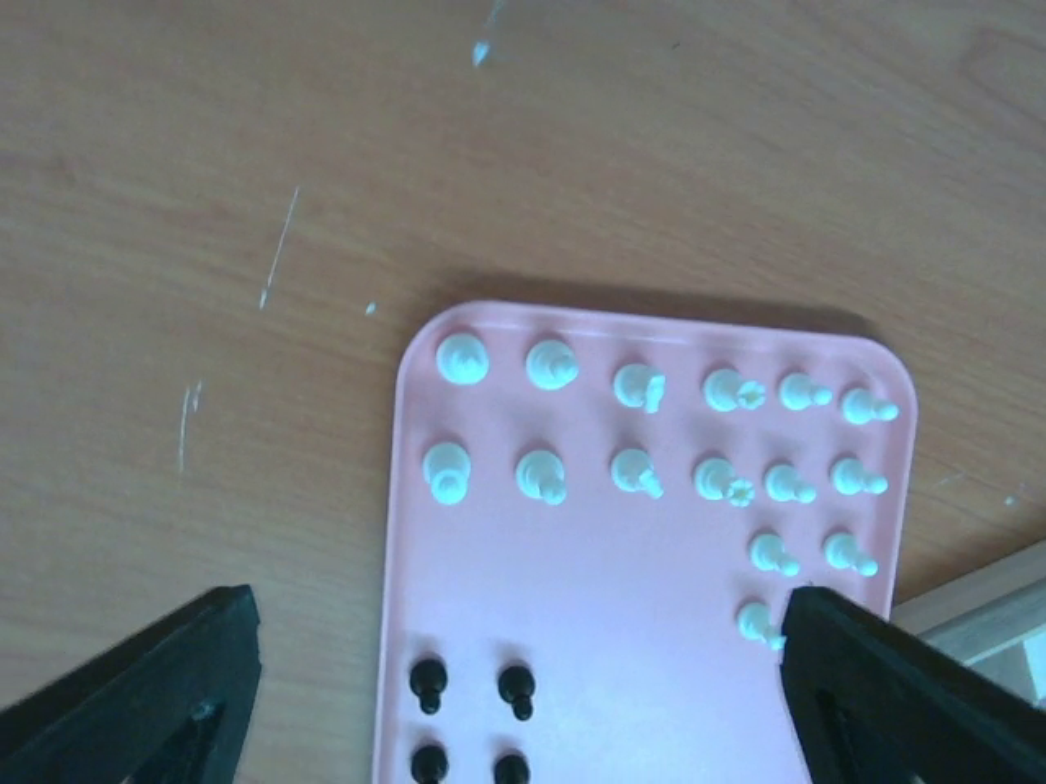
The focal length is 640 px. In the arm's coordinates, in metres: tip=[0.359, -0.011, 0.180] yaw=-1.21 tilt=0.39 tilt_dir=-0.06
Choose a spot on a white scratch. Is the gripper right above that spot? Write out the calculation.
White scratch: at (267, 289)
Where the gripper would land: (455, 453)
Gap right in the image ≈ -0.070 m
Gap up in the image ≈ 0.064 m
Image right, in the arm's axes = (cos(yaw), sin(yaw)) = (cos(-1.21), sin(-1.21)) = (0.353, -0.936)
Image up, in the arm's axes = (-sin(yaw), cos(yaw)) = (0.936, 0.353)
Move = gap right * image right + gap up * image up = -0.070 * (0.353, -0.936) + 0.064 * (0.936, 0.353) = (0.035, 0.088) m
Goal = tip + move = (0.359, -0.011) + (0.035, 0.088) = (0.394, 0.077) m
Length of the move = sqrt(0.035^2 + 0.088^2) = 0.095 m
Lined up (within 0.02 m)? 0.095 >= 0.02, so no
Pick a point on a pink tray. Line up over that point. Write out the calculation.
Pink tray: at (612, 588)
Where the gripper would land: (455, 453)
Gap right in the image ≈ 0.066 m
Gap up in the image ≈ -0.062 m
Image right, in the arm's axes = (cos(yaw), sin(yaw)) = (cos(-1.21), sin(-1.21)) = (0.353, -0.936)
Image up, in the arm's axes = (-sin(yaw), cos(yaw)) = (0.936, 0.353)
Move = gap right * image right + gap up * image up = 0.066 * (0.353, -0.936) + (-0.062) * (0.936, 0.353) = (-0.035, -0.084) m
Goal = tip + move = (0.359, -0.011) + (-0.035, -0.084) = (0.324, -0.095) m
Length of the move = sqrt((-0.035)^2 + (-0.084)^2) = 0.091 m
Lined up to begin with (within 0.02 m)? 0.091 >= 0.02, so no
